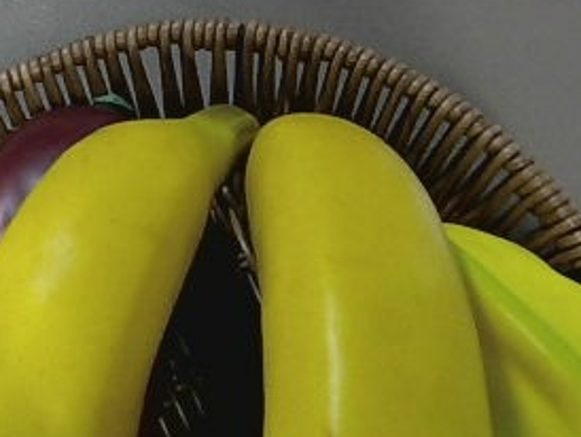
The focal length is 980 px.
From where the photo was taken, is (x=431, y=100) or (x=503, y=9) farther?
(x=503, y=9)

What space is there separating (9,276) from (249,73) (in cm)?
10.4

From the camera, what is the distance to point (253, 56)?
267 mm

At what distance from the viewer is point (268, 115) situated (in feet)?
0.915

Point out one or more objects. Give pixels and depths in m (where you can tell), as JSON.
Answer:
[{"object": "basket", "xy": [217, 45], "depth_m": 0.262}, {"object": "dark red apple", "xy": [3, 211]}]

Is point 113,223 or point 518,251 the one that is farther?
point 518,251

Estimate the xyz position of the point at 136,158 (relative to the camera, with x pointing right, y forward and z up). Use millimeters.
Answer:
(-33, 206, 13)

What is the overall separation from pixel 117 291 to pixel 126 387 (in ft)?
0.062

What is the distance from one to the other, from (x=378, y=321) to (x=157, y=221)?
52 millimetres

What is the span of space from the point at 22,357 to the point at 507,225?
13.5cm

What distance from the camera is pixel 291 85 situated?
0.884ft

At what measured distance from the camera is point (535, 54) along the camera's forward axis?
0.306 m

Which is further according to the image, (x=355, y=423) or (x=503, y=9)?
(x=503, y=9)

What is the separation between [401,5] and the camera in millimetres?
310

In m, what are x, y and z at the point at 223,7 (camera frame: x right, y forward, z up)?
(-0.021, 0.312, 0.068)

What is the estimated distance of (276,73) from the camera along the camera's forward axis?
27.1 cm

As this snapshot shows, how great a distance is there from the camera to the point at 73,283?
189 mm

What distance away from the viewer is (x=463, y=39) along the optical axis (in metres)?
0.307
